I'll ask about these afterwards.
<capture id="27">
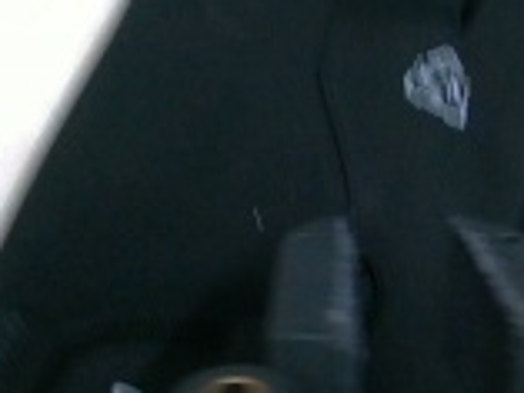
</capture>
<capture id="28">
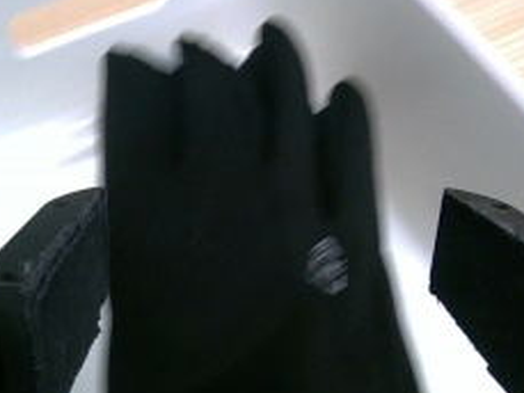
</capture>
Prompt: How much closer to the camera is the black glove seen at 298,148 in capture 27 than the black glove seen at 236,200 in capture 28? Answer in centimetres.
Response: 4.6 cm

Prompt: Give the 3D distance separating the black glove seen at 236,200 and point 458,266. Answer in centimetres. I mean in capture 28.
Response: about 12.7 cm

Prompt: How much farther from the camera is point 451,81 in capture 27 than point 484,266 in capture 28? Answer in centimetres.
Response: 8.7 cm

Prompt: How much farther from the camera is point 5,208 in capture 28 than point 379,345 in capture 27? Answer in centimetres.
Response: 8.7 cm

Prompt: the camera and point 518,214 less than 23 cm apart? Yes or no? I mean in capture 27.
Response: yes

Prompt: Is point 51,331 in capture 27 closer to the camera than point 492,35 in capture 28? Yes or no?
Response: yes

